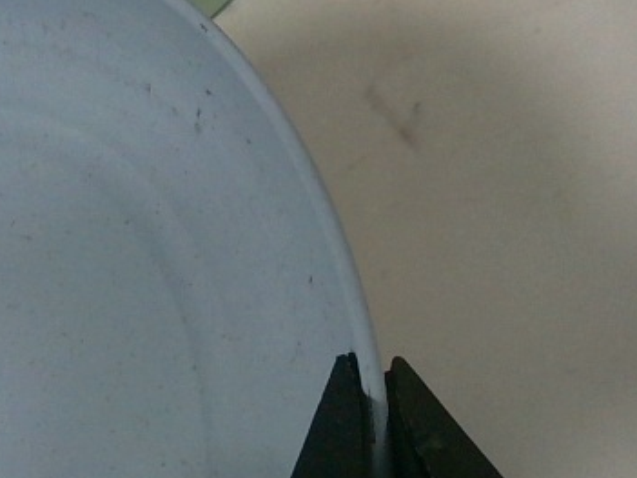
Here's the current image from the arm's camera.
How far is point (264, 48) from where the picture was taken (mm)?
The camera is 350 mm from point (264, 48).

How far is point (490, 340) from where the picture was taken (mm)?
The camera is 247 mm from point (490, 340).

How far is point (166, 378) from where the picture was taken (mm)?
The camera is 130 mm from point (166, 378).

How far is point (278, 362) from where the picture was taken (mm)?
The camera is 119 mm from point (278, 362).

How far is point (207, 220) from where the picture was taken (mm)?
The camera is 130 mm from point (207, 220).

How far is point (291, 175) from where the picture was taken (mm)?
The camera is 102 mm from point (291, 175).

